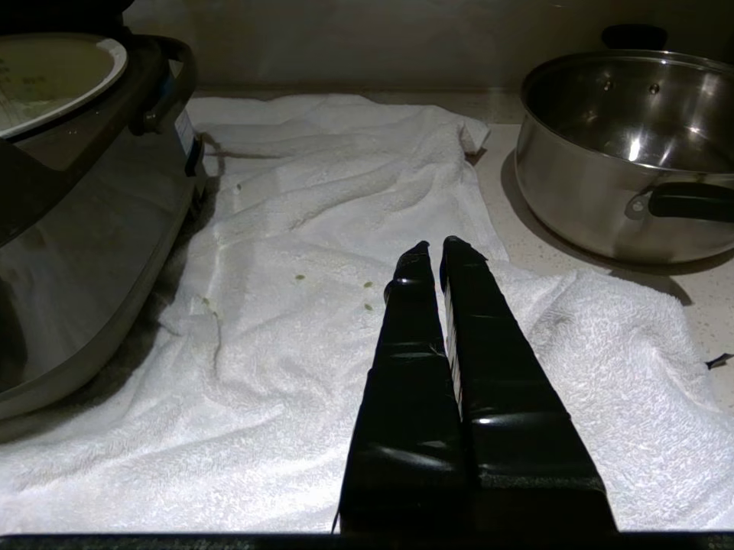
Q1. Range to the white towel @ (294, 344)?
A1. 39.4cm

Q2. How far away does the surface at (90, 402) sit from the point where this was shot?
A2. 37.2cm

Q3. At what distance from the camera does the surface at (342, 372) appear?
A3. 37.3cm

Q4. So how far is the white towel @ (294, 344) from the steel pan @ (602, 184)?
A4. 27.9cm

